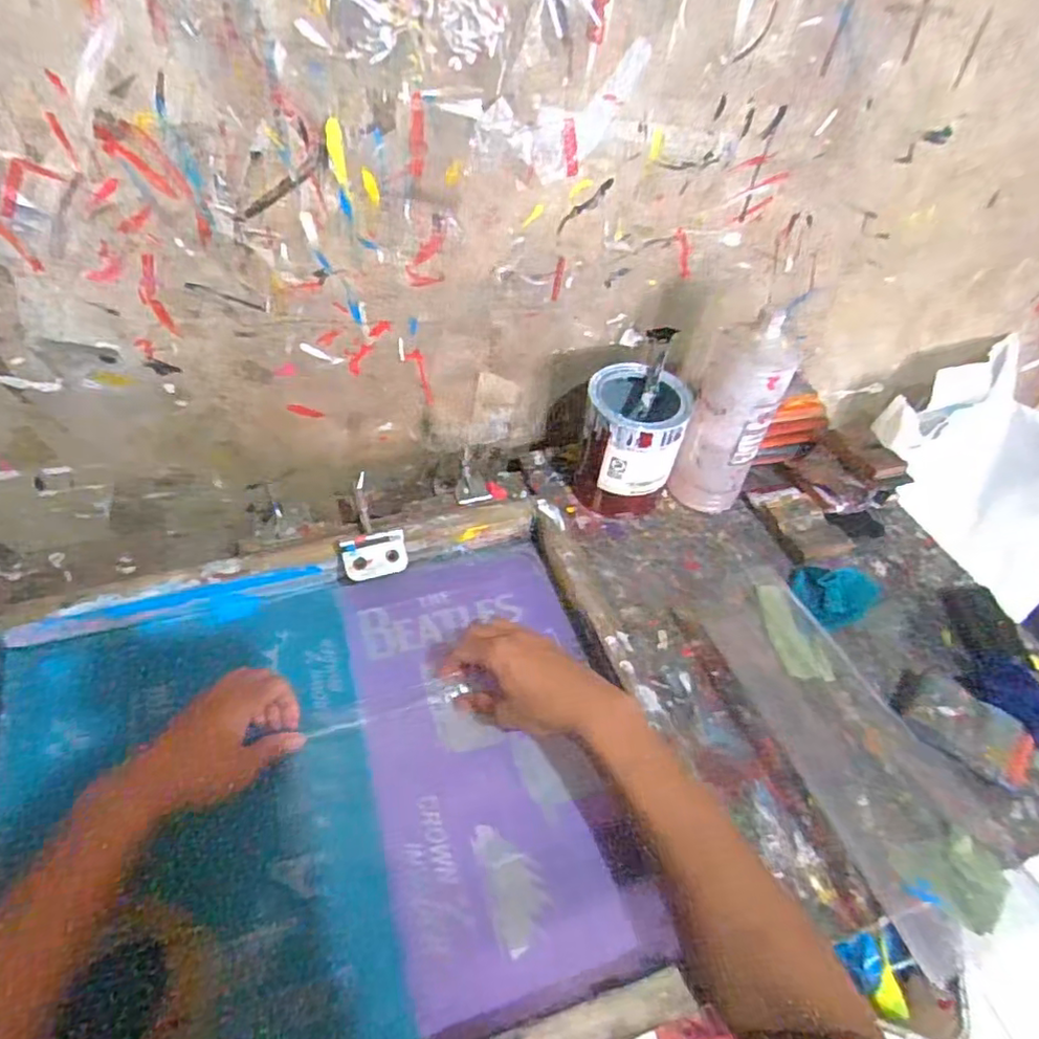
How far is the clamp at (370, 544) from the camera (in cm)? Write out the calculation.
Edge pixels: (363, 472), (383, 578)
True span ~ 10.6 cm
Span in pixels = sqrt((383 - 363)**2 + (578 - 472)**2) = 108 px
Focal length ~ 650 px
Depth = focal length * true span / span in pixels = 650 * 10.6 / 108 = 63.8 cm
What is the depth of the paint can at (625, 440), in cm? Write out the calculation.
Edge pixels: (632, 362), (632, 514)
True span ~ 16.8 cm
Span in pixels = 514 - 362 = 152 px
Depth = focal length * true span / span in pixels = 650 * 16.8 / 152 = 71.8 cm
